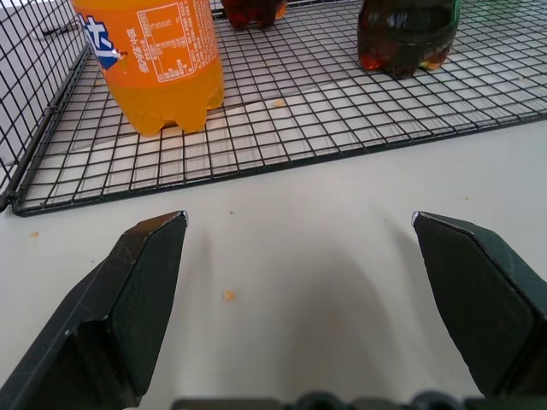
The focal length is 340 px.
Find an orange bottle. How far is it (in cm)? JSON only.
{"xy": [155, 47], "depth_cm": 14.6}
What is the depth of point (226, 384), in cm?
9.8
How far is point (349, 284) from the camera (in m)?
0.119
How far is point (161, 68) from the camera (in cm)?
15.3
